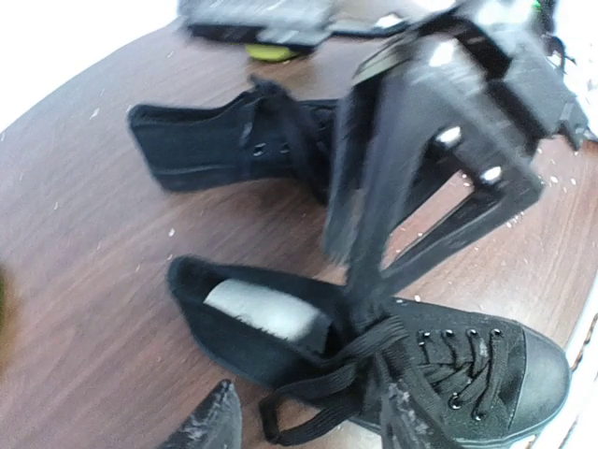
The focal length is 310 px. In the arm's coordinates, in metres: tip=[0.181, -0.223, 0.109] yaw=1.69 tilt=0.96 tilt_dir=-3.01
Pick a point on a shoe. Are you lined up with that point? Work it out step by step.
Shoe: pixel (489, 379)
Going straight down, the gripper lands at: (311, 399)
Error right in the image ≈ 0.096 m
Error up in the image ≈ 0.003 m
Image right, in the arm's axes = (cos(yaw), sin(yaw)) = (cos(1.69), sin(1.69)) = (-0.119, 0.993)
Image up, in the arm's axes = (-sin(yaw), cos(yaw)) = (-0.993, -0.119)
Move = error right × image right + error up × image up = 0.096 × (-0.119, 0.993) + 0.003 × (-0.993, -0.119) = (-0.014, 0.095) m
Goal = tip + move = (0.181, -0.223) + (-0.014, 0.095) = (0.167, -0.128) m
Length of the move = √((-0.014)² + 0.095²) = 0.096 m
Lined up (within 0.02 m)? 0.096 ≥ 0.02, so no
